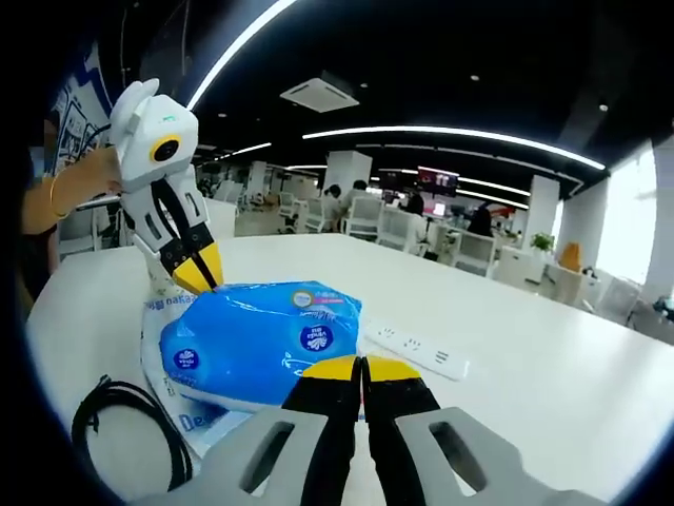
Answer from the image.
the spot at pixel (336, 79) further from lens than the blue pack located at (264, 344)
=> Yes
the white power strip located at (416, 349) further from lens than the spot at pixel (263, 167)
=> No
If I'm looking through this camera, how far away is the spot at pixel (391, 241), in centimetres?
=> Maybe 287.5 centimetres.
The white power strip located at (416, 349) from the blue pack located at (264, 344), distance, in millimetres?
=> About 222 millimetres, straight-line.
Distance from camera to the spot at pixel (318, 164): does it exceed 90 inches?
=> Yes
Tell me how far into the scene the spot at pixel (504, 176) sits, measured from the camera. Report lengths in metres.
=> The depth is 4.294 metres.
